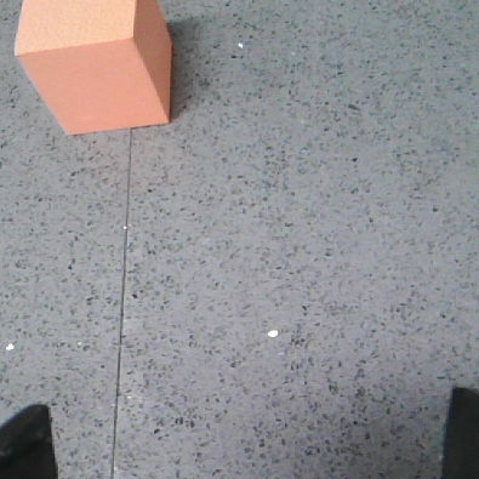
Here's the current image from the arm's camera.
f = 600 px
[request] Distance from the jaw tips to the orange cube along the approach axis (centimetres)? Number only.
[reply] 21.2
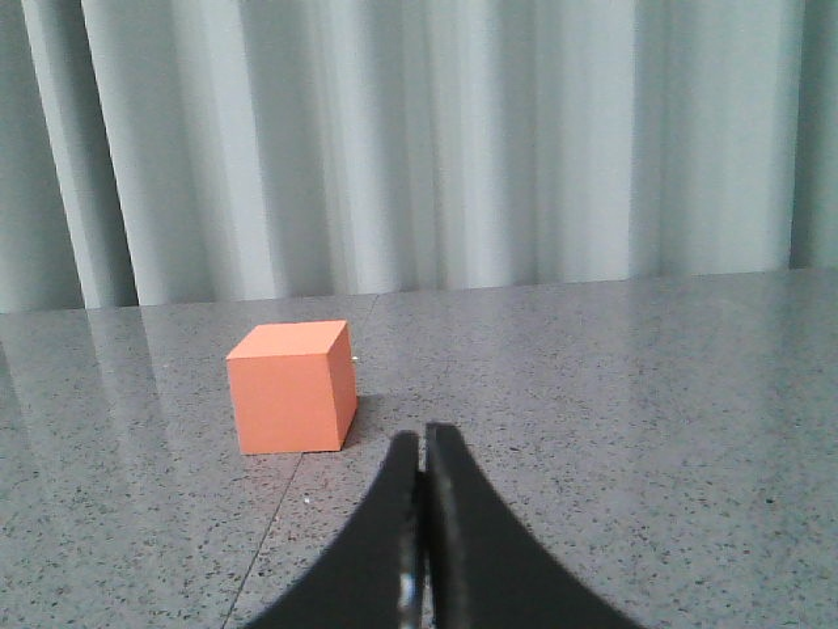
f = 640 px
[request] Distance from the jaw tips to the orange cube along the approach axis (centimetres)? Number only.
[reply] 23.5
